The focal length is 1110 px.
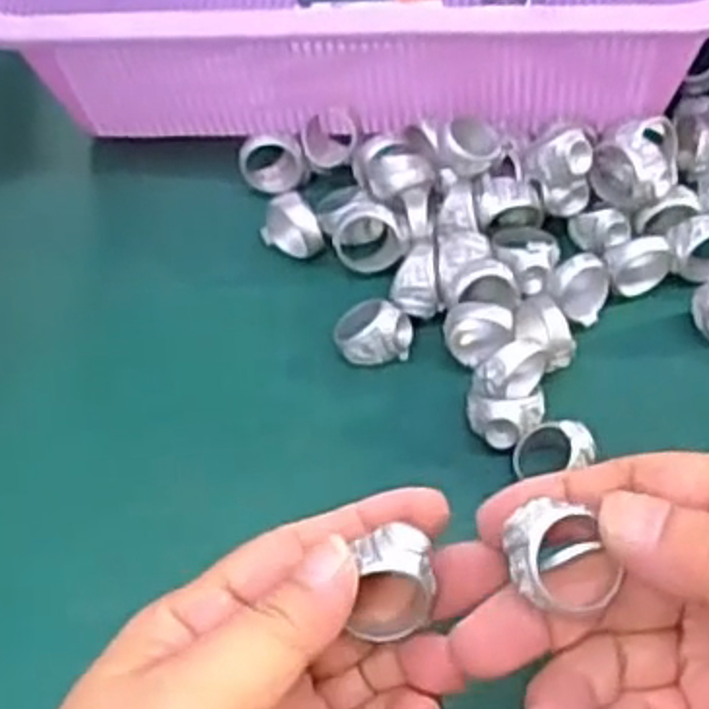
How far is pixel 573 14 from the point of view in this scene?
1.255 ft

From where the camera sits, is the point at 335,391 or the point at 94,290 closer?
the point at 335,391

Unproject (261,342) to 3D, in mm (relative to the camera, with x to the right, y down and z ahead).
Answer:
(-35, -4, 415)

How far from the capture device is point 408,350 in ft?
1.321

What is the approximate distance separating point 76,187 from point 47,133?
3.6cm

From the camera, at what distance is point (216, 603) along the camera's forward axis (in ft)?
0.854

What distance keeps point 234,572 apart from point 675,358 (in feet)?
0.660

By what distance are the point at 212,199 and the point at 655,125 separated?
0.177m

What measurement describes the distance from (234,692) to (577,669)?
3.12 inches

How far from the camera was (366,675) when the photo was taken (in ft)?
0.910

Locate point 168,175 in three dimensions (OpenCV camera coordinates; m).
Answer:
(-0.078, -0.074, 0.470)

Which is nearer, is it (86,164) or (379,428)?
(379,428)

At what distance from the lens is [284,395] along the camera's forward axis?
15.77 inches

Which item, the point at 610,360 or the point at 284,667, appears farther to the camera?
the point at 610,360

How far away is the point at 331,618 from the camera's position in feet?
0.812

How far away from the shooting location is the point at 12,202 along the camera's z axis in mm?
470

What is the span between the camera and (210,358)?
0.413 m

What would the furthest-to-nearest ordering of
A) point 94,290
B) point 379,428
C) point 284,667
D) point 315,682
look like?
point 94,290 > point 379,428 > point 315,682 > point 284,667

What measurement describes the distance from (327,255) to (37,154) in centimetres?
14.5

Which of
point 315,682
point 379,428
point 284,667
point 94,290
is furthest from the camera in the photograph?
point 94,290

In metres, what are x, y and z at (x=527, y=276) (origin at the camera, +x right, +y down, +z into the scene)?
(0.063, -0.028, 0.408)

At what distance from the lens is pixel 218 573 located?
267 mm

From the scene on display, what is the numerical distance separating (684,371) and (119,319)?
212mm
